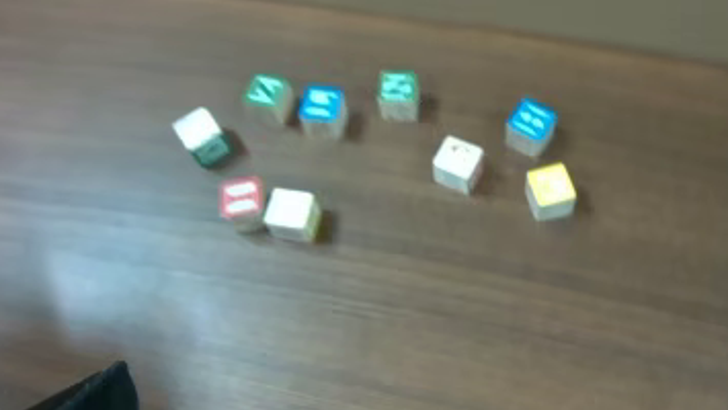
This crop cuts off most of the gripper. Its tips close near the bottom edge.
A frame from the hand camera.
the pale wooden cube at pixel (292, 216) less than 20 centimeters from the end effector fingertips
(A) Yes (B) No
B
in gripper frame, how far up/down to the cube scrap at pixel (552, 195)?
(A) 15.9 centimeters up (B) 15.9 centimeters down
B
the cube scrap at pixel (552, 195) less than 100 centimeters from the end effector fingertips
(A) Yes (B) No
A
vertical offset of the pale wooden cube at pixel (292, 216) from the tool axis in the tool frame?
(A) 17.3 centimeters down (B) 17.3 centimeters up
A
